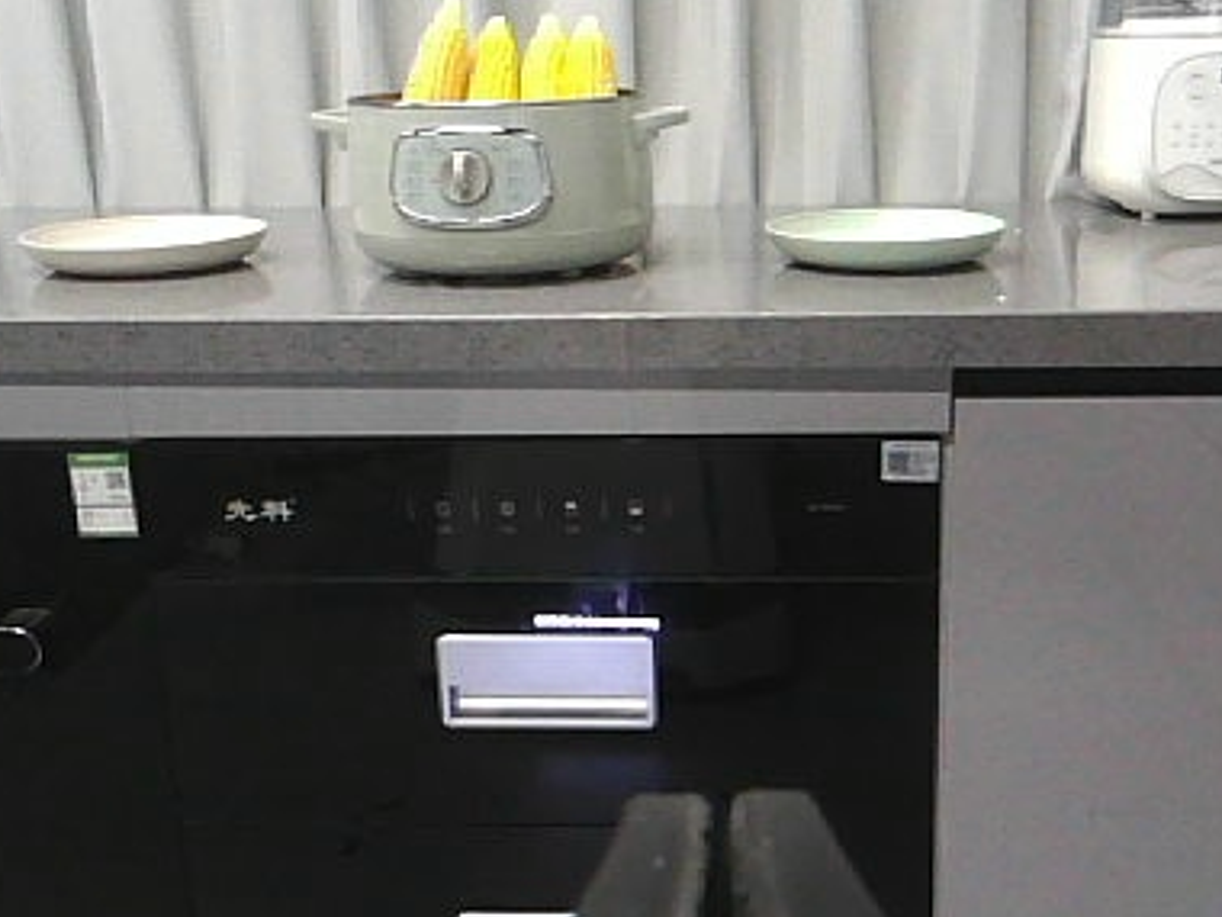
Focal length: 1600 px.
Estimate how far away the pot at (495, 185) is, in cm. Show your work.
Actual size ≈ 23.1 cm
Endpoints: (352, 185), (651, 185)
Size in pixels = 651 − 352 = 299 px
Distance from the camera = focal length × actual size / size in pixels = 1600 × 23.1 / 299 = 123.6 cm
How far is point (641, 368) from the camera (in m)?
1.12
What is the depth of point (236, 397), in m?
1.15
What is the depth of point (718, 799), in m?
1.24
